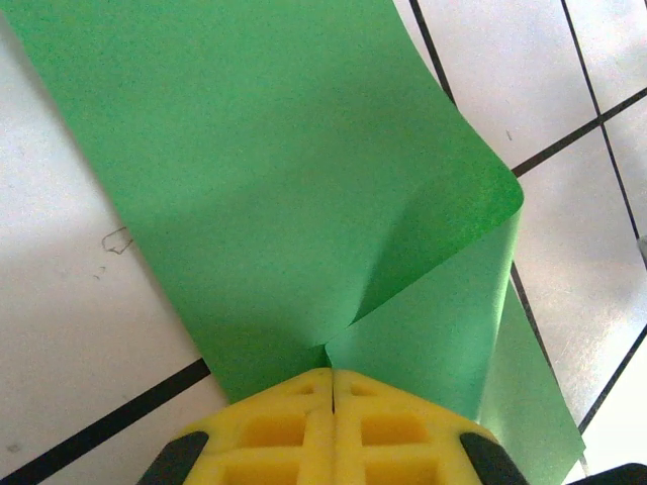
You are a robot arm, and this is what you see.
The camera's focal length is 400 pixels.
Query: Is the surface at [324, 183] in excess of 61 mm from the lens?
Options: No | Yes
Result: Yes
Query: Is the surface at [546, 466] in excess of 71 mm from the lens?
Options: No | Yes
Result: Yes
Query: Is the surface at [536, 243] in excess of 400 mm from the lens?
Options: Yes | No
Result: No
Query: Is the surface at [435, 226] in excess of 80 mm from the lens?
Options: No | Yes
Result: Yes
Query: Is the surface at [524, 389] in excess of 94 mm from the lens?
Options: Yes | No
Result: Yes
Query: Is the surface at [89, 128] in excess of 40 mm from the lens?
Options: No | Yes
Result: Yes
